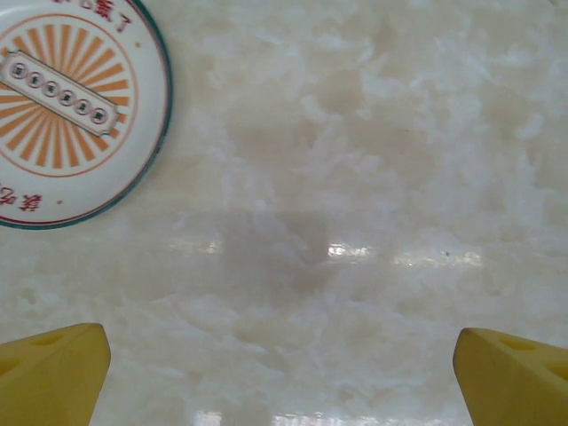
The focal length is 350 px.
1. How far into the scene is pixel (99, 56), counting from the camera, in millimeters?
270 mm
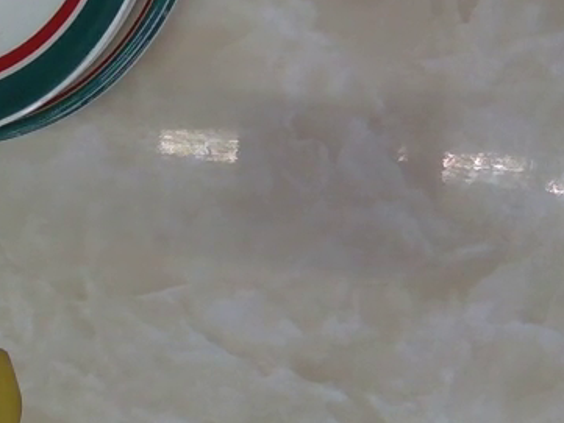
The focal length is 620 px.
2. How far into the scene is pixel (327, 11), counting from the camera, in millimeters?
235 mm
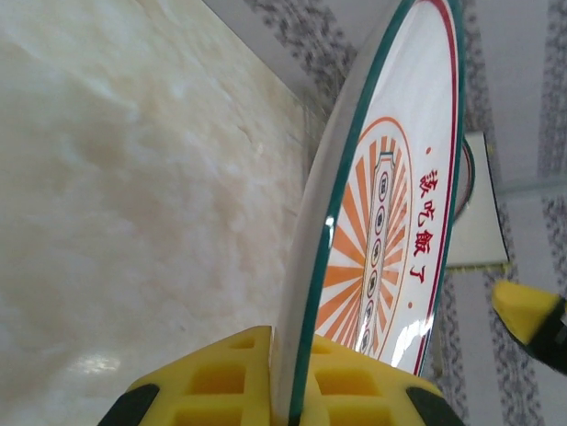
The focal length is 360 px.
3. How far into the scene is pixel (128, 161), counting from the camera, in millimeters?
267 mm
